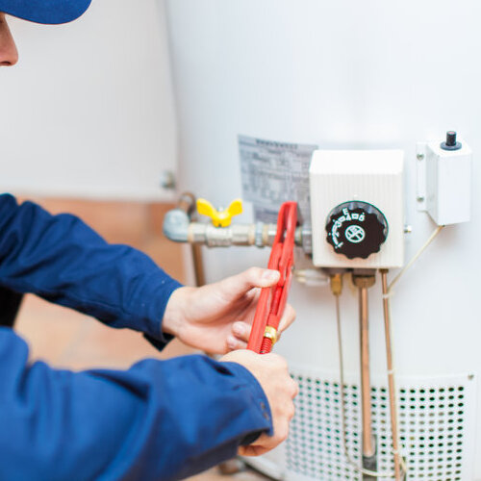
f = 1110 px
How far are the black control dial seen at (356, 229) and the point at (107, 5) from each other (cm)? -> 68 cm
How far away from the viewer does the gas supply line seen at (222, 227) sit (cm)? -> 137 cm
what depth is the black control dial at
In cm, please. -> 123 cm
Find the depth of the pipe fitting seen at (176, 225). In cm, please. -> 141 cm
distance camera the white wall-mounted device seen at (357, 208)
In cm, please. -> 122 cm
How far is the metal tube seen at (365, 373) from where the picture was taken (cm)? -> 138 cm
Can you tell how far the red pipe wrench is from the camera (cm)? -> 125 cm
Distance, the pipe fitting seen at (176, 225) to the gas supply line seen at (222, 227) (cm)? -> 7 cm
